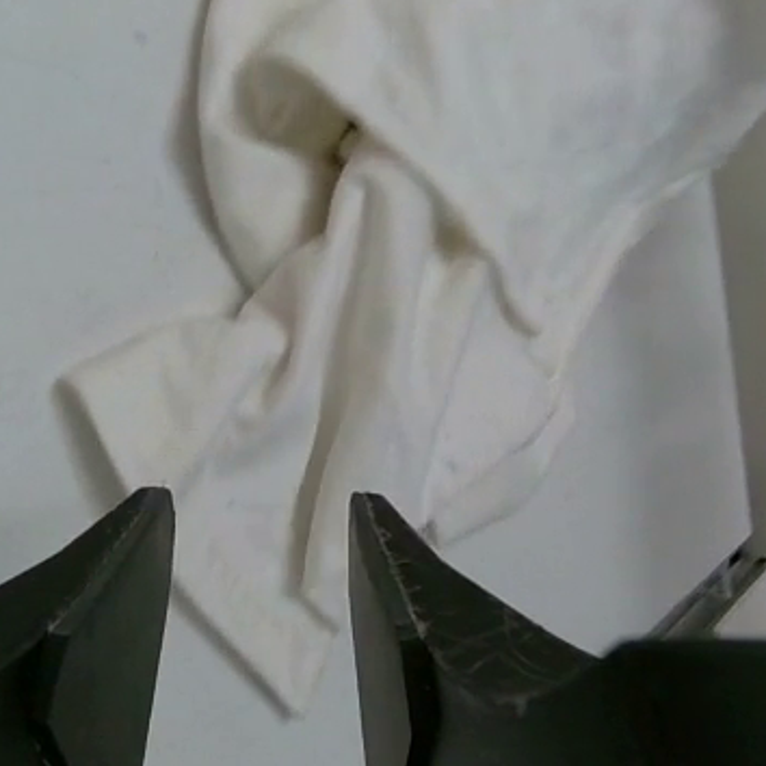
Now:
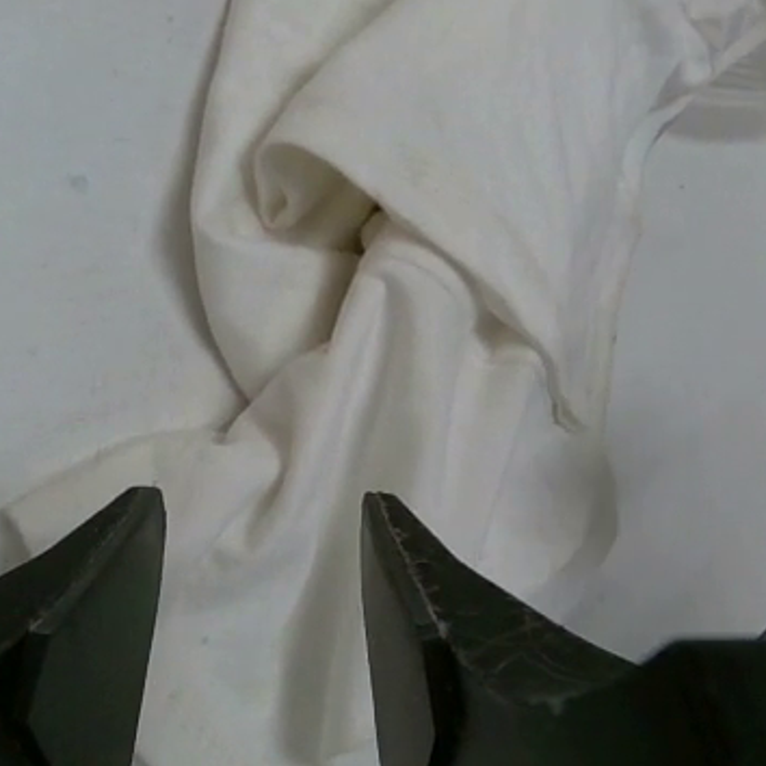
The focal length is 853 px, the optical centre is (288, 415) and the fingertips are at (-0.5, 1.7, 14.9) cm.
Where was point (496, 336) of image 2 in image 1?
[455, 243]
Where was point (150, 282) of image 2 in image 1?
[164, 181]
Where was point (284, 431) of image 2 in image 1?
[288, 313]
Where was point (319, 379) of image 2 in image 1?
[316, 271]
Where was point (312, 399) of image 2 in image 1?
[311, 288]
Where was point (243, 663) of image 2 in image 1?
[265, 524]
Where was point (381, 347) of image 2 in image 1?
[360, 245]
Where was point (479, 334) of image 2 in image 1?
[440, 240]
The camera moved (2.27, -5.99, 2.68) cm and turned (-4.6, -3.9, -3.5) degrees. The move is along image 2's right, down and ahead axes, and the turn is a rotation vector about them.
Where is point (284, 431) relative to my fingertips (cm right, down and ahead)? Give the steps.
Match in image 1: (288, 313)
Lens distortion: small
With the camera's turn undone = (288, 313) rotated by (4.6, 3.9, 3.5) degrees = (355, 244)
Disparity in y = 244 − 431 = -187 px
Pixels from centre = 244 − 415 = -171 px
Depth = (focal length × move down − pixels from centre × move ahead) ÷ disparity = (853 × (-5.99) − (-171) × 2.68) ÷ (-187) = (-5109.47 − (-458.28)) ÷ (-187) = -4651.19 ÷ (-187) = 24.9 cm
Right of the camera = (x − centre x) × depth ÷ focal length = (284 − 288) × 24.9 ÷ 853 = -0.1 cm
Down from the camera = (y − centre y) × depth ÷ focal length = (431 − 415) × 24.9 ÷ 853 = 0.5 cm
From the fingertips = (right, down, depth) − fingertips = (-0.1, 0.5, 24.9) − (-0.5, 1.7, 14.9) = (0.4, -1.2, 10.0) cm
Between the fingers? no
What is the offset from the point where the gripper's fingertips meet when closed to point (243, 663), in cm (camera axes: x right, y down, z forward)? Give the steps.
Match in image 1: (265, 524)
Lens distortion: small
With the camera's turn undone = (265, 524) rotated by (4.6, 3.9, 3.5) degrees = (319, 455)
Disparity in y = 455 − 663 = -208 px
Pixels from centre = 455 − 415 = 40 px
Depth = (focal length × move down − pixels from centre × move ahead) ÷ disparity = (853 × (-5.99) − 40 × 2.68) ÷ (-208) = (-5109.47 − 107.2) ÷ (-208) = -5216.67 ÷ (-208) = 25.1 cm
Right of the camera = (x − centre x) × depth ÷ focal length = (243 − 288) × 25.1 ÷ 853 = -1.3 cm
Down from the camera = (y − centre y) × depth ÷ focal length = (663 − 415) × 25.1 ÷ 853 = 7.3 cm
From the fingertips = (right, down, depth) − fingertips = (-1.3, 7.3, 25.1) − (-0.5, 1.7, 14.9) = (-0.8, 5.6, 10.2) cm
Between the fingers? no
